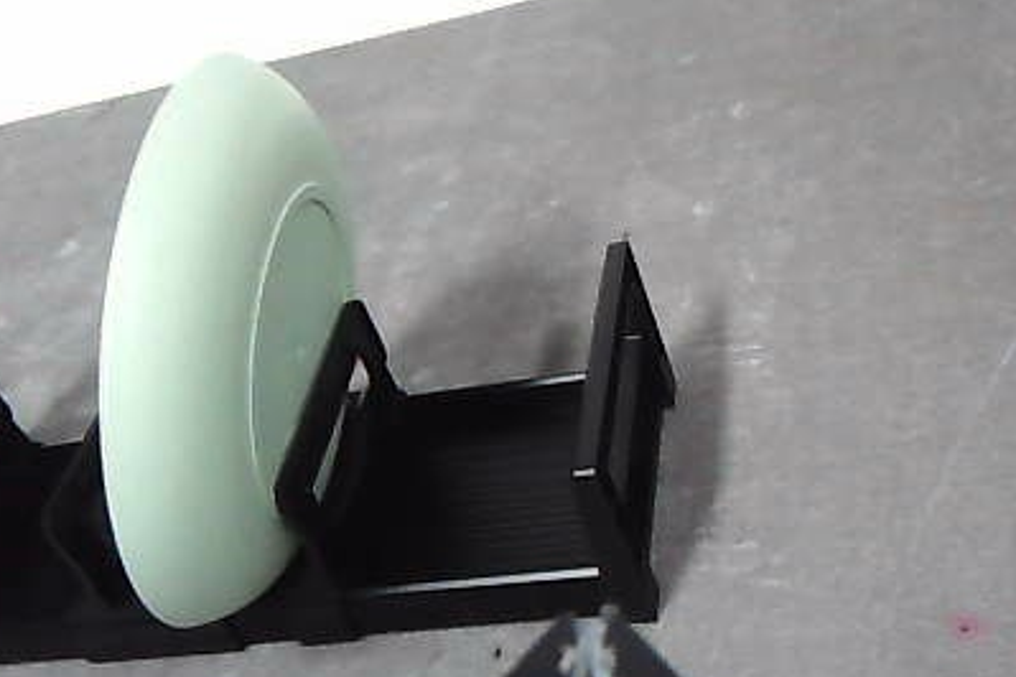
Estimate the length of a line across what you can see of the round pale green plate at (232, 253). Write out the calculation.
Actual size: about 18.0 cm
Edges: (161, 620), (271, 73)
Size in the image = sqrt((271 - 161)^2 + (620 - 73)^2) = 558 px
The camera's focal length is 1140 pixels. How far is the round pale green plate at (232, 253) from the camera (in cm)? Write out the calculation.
Depth = focal length * actual size / size in the image = 1140 * 18.0 / 558 = 36.8 cm
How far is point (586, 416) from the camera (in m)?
0.366
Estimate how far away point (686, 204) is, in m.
0.567
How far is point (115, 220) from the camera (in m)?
0.725
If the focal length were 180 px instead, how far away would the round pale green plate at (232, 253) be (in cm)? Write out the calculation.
Depth = focal length * actual size / size in the image = 180 * 18.0 / 558 = 5.8 cm
